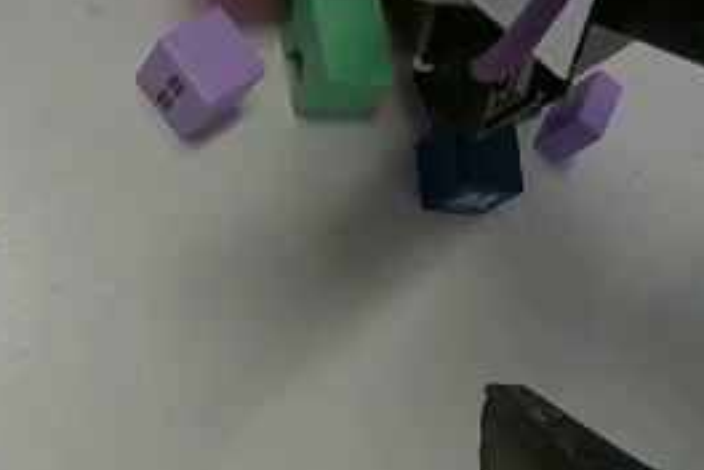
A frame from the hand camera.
Query: What does the purple block at (x=196, y=76) measure across? I need it in inches. Answer in JSON.
Result: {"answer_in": 1.5}
Query: please estimate depth for the purple block at (x=196, y=76)
I need it in inches. Answer in JSON.
Result: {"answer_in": 14.2}
